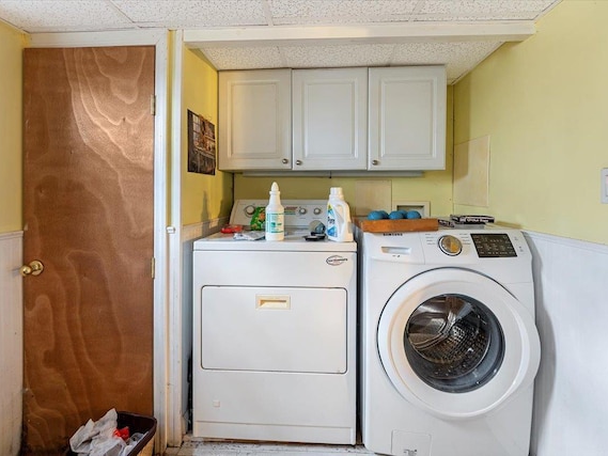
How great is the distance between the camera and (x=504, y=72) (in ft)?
5.61

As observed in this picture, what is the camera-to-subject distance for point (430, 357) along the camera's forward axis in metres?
1.54

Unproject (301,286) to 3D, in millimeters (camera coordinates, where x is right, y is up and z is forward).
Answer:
(-10, -270, 1542)

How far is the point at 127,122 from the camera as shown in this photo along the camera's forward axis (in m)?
1.56

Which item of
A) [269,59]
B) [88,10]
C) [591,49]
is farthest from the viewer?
[269,59]

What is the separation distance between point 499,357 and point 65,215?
2041 mm

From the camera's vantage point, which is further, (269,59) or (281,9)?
(269,59)

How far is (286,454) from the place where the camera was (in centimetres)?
155

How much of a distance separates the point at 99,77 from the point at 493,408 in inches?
88.2

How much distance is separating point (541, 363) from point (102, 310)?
198cm

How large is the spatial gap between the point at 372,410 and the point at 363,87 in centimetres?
170

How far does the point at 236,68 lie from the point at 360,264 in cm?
135

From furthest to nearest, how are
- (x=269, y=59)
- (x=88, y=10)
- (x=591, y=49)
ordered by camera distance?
1. (x=269, y=59)
2. (x=88, y=10)
3. (x=591, y=49)

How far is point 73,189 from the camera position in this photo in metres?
1.58

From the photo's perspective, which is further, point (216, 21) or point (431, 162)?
point (431, 162)

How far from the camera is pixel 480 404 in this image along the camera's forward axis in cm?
137

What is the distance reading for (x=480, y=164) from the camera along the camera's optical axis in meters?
1.96

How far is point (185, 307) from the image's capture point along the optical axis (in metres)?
1.66

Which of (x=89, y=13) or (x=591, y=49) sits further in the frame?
(x=89, y=13)

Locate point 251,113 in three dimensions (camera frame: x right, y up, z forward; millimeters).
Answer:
(-314, 685, 2015)

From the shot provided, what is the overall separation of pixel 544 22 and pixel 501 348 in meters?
1.39

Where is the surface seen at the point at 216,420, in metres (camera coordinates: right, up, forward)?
(-0.42, -0.91, 1.60)

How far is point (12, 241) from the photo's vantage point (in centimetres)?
154
